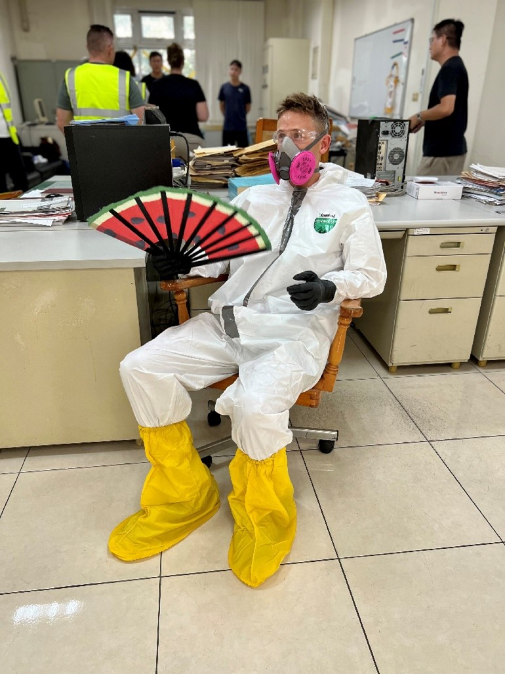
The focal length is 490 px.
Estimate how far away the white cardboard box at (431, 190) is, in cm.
247.1
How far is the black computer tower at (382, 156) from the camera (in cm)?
251.2
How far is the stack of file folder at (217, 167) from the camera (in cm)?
253.5
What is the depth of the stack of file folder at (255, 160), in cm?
247.7
